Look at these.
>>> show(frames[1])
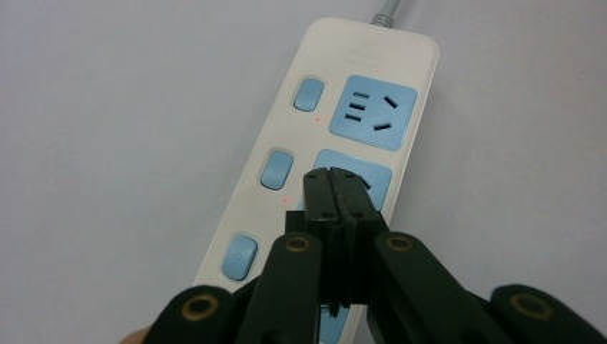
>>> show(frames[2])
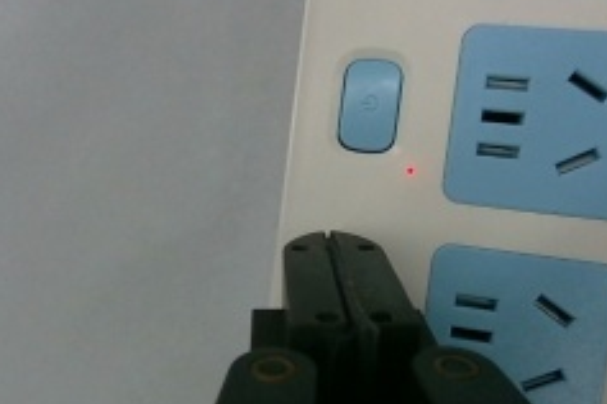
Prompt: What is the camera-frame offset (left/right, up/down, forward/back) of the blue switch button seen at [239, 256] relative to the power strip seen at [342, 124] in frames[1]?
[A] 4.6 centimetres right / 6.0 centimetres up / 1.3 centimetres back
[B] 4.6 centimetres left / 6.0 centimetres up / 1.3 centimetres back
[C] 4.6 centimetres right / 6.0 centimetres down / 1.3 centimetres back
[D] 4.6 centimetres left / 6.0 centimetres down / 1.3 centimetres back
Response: [D]

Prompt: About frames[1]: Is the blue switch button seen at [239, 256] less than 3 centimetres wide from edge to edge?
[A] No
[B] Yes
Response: [B]

